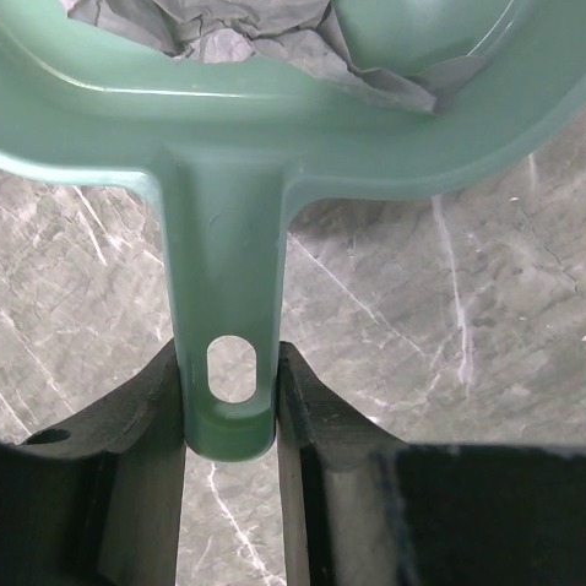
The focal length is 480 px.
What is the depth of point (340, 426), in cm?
8.4
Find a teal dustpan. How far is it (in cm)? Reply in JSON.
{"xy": [47, 96], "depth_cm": 10.9}
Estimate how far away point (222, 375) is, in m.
0.225
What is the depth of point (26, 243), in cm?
20.1
